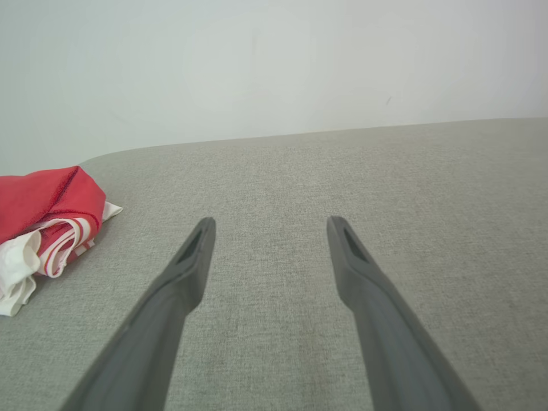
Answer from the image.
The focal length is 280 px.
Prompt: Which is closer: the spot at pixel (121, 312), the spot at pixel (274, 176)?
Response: spot at pixel (121, 312)

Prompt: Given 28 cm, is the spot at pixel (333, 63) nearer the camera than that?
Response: No.

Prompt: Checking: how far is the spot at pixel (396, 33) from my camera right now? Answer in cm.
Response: 52.9

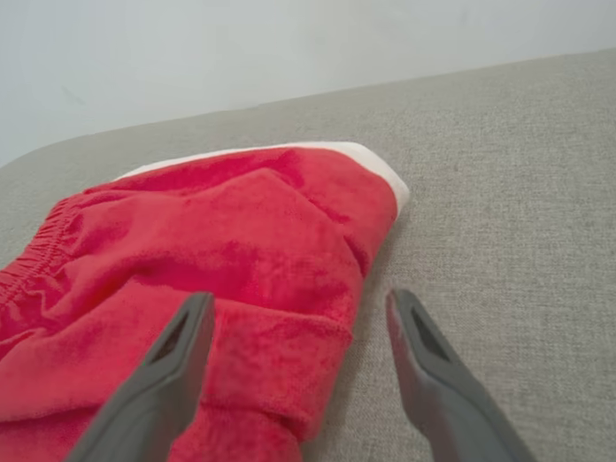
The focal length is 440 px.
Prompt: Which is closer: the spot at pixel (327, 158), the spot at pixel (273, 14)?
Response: spot at pixel (327, 158)

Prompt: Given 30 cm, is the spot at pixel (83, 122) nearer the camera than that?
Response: No.

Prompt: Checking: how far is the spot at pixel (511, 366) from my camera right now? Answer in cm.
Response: 12.6

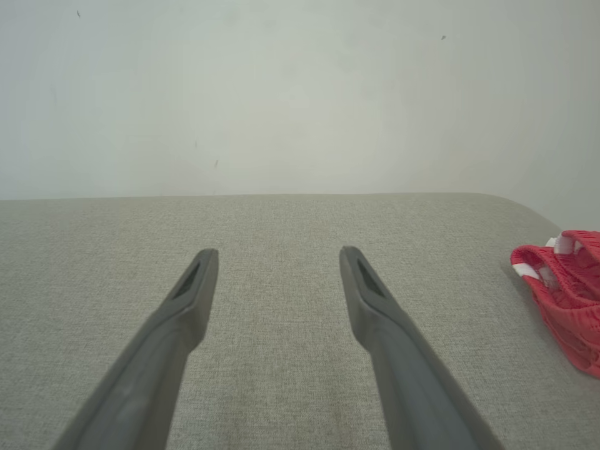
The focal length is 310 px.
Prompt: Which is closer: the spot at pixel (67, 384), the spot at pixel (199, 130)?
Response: spot at pixel (67, 384)

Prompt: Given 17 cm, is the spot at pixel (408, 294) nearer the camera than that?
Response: No.

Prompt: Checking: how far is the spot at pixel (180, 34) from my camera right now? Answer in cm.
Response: 48.8

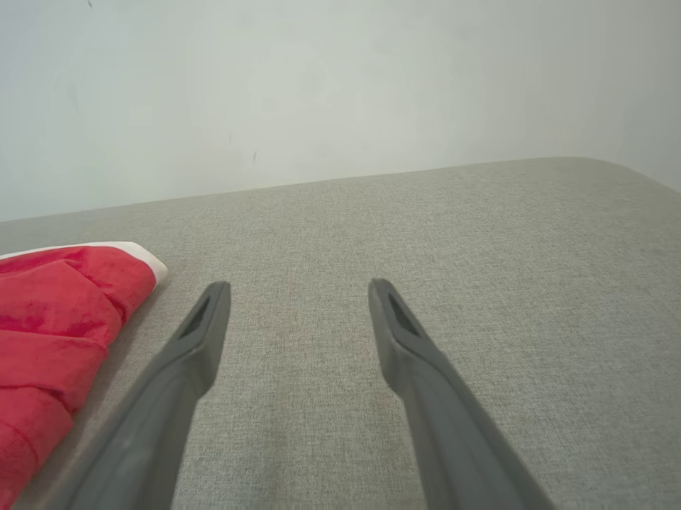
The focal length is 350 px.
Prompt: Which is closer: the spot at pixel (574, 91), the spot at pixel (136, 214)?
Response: spot at pixel (136, 214)

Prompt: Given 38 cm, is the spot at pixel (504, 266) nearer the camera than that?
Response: Yes.

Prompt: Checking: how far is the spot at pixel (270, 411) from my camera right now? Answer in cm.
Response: 17.0

